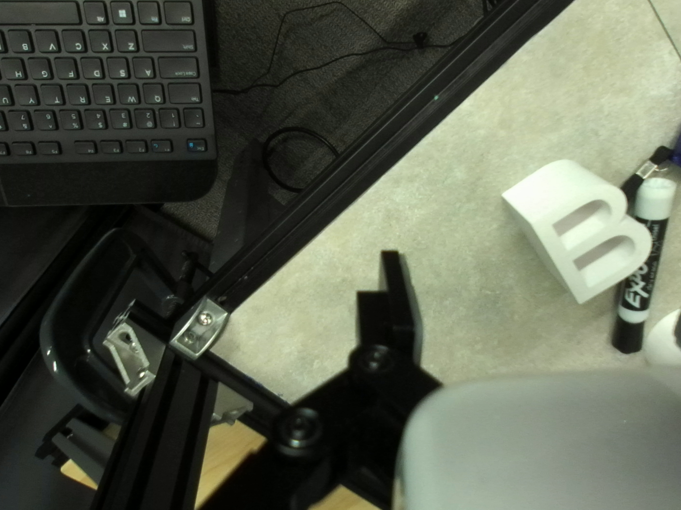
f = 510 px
the spot at (561, 105) camera distance = 0.267 meters
the spot at (595, 355) rearward offset from the spot at (422, 185) = 0.074 meters
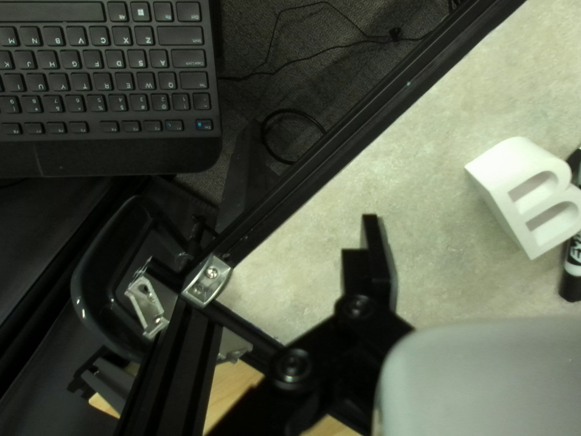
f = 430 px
the keyboard at (70, 80) camera distance = 0.419 meters
the spot at (281, 156) rearward offset from the spot at (82, 225) = 0.607 meters
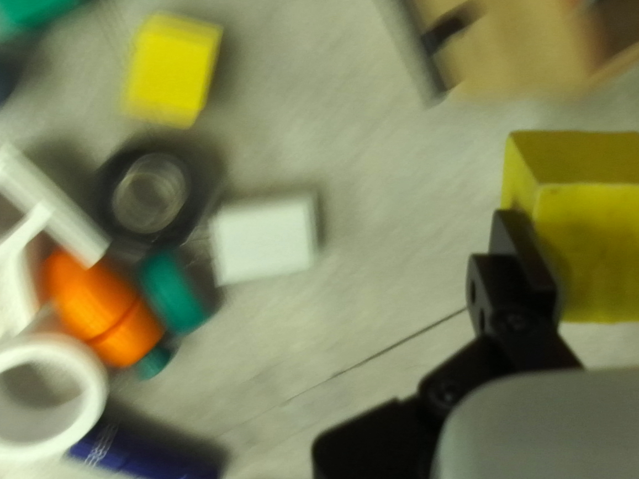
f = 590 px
the white block at (265, 240) camera distance = 0.331 meters
the orange toy at (100, 308) rearward offset from the spot at (574, 375) = 0.233 meters
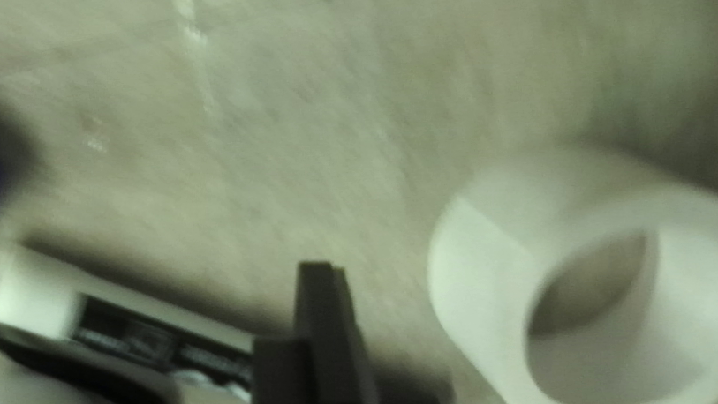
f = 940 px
the spot at (177, 208) camera distance = 0.225 meters
the spot at (505, 97) rearward offset from the spot at (31, 287) = 0.035 meters
